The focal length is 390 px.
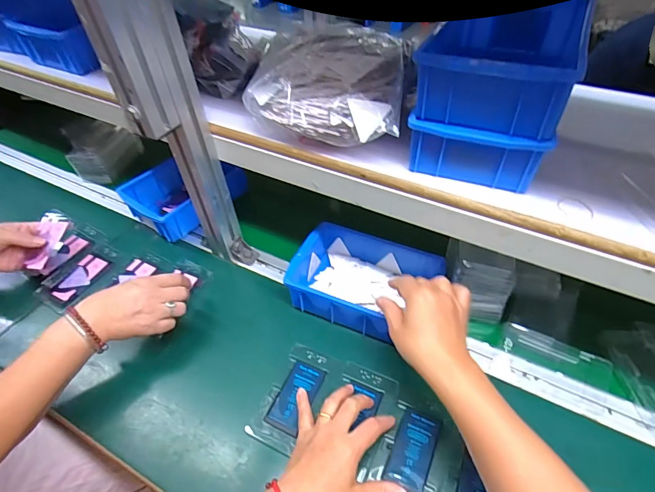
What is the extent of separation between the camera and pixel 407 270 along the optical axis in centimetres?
58.1

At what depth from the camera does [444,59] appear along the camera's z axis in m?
0.330

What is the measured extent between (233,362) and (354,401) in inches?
7.31

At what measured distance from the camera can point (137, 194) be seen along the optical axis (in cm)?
69.9

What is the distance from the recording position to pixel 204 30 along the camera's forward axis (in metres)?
0.493

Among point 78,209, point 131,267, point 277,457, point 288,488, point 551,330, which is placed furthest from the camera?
point 78,209

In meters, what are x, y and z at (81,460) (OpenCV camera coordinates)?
(-0.380, 0.331, 0.602)

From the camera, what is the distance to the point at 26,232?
0.610 m

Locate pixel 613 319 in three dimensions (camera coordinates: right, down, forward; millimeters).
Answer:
(387, 100, 528)

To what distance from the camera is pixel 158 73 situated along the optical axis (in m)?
0.416

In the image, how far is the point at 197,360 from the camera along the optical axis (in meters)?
0.539

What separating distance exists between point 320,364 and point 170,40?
41.9 centimetres

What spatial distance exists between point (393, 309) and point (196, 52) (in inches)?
16.18

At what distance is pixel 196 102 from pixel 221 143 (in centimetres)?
6.7

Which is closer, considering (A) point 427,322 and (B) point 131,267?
(A) point 427,322

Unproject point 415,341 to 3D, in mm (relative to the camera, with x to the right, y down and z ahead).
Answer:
(89, 96, 393)

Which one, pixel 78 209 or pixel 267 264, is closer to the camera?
pixel 267 264

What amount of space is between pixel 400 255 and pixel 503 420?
285 mm

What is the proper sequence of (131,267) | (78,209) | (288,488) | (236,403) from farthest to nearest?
(78,209) → (131,267) → (236,403) → (288,488)

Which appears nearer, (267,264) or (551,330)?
(551,330)

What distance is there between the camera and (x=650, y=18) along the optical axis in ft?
2.470

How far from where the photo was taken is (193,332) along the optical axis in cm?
56.9

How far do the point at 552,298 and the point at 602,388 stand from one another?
0.128 metres
